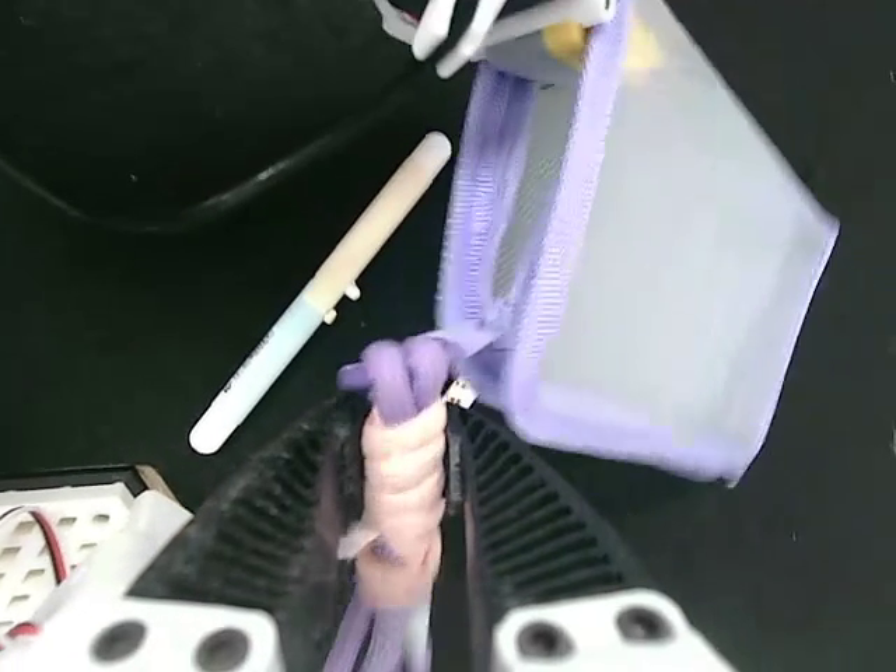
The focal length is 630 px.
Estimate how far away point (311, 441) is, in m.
0.115
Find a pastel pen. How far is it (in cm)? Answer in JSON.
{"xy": [322, 287], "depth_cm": 22.9}
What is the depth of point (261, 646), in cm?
7.2
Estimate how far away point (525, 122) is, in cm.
18.5
